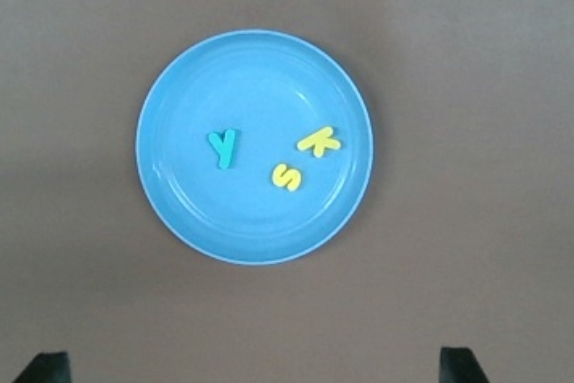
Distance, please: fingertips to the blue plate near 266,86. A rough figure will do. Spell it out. thirty-eight centimetres
